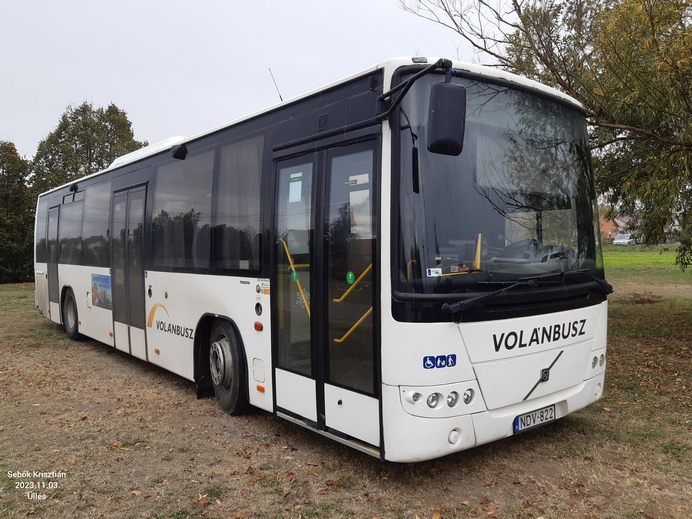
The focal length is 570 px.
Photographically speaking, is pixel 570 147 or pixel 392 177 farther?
pixel 570 147

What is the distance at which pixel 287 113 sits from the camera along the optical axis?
5514 mm

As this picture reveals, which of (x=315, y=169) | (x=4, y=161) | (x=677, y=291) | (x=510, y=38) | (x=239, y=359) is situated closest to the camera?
(x=315, y=169)

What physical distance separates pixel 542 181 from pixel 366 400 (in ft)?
7.60

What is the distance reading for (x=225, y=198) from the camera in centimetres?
638

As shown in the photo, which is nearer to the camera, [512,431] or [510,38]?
[512,431]

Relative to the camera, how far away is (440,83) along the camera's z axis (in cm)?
373

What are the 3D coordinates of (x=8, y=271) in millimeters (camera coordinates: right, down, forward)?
(-17383, 603, 29369)

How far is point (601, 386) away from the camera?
205 inches

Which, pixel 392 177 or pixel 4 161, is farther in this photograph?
pixel 4 161

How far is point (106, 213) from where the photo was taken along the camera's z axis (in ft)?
31.5

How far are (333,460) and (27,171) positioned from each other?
33695 mm

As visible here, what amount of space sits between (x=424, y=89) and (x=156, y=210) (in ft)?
16.6

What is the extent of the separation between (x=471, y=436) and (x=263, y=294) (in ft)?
8.02

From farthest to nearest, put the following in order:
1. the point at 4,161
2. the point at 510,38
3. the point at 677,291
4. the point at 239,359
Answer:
the point at 4,161 → the point at 677,291 → the point at 510,38 → the point at 239,359

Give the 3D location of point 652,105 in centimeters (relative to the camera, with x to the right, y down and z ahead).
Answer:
(439, -220, 805)

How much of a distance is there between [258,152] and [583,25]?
6231mm

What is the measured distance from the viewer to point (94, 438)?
575 centimetres

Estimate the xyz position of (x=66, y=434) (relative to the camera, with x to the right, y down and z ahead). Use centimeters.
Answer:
(-289, 181, 590)

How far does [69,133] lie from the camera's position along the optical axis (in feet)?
123

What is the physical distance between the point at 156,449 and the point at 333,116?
11.6ft

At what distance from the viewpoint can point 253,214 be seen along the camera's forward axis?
5.87 metres

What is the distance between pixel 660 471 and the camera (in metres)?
4.60
